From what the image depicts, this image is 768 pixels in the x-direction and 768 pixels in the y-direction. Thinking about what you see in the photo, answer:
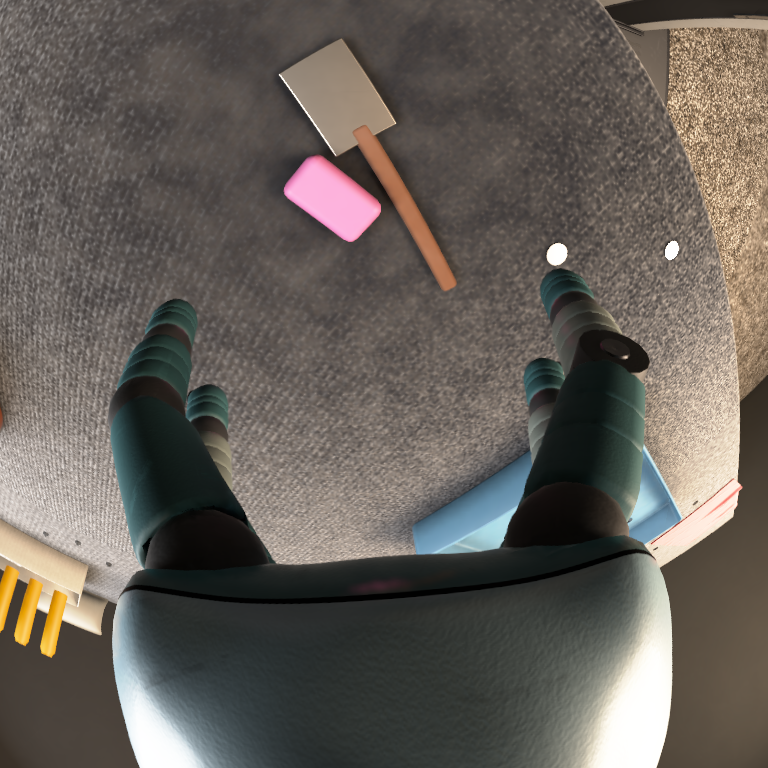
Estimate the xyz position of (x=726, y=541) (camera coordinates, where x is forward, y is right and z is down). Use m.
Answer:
(1.512, 2.179, 1.002)

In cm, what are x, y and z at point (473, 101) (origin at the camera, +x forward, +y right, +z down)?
(22.1, 6.8, -21.3)

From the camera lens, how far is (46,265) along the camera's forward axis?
9.81 inches

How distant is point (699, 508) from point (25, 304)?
158.7 cm

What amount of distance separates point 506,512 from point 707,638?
242.0 cm

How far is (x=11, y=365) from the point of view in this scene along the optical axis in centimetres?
30.9

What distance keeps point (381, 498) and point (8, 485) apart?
2.507 feet

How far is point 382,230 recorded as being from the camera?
0.938ft

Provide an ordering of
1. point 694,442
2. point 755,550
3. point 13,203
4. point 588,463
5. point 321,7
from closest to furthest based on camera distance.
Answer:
point 588,463
point 321,7
point 13,203
point 694,442
point 755,550

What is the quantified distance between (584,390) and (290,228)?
0.892 feet

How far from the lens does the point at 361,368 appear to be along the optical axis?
37.4cm

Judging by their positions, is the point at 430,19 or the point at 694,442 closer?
the point at 430,19

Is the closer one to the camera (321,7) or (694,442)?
(321,7)

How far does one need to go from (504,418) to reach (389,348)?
7.21 inches

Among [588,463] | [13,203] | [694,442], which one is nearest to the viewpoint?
[588,463]

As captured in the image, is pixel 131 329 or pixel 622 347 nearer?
pixel 622 347

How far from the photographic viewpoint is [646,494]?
65.9 centimetres

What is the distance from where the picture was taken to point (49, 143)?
7.08 inches

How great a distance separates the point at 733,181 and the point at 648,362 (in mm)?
1772

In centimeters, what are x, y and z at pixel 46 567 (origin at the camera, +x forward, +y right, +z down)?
(58.9, -85.7, 46.6)

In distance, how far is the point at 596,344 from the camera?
7.3 centimetres

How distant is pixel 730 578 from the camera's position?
1.370m

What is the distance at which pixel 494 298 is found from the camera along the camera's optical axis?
336 mm
